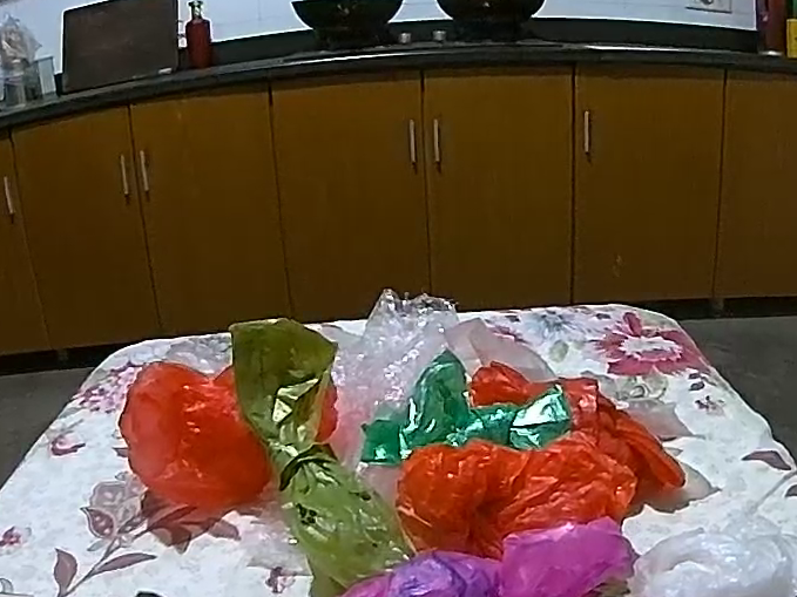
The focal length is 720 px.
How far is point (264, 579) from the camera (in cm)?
36.4
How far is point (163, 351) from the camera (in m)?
0.645
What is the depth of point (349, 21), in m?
1.737
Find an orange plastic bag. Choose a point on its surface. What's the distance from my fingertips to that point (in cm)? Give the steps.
Where the fingertips would meet: pixel (484, 589), depth ≈ 13.1 cm
Orange plastic bag: pixel (474, 495), depth ≈ 33.4 cm
Forward = object depth - fingertip depth = 33.4 - 13.1 = 20.3 cm
Right of the fingertips ≈ -0.5 cm
Down from the fingertips ≈ 0.9 cm
Total distance = sqrt(forward^2 + right^2 + down^2) = sqrt(20.3^2 + (-0.5)^2 + 0.9^2) = 20.3 cm
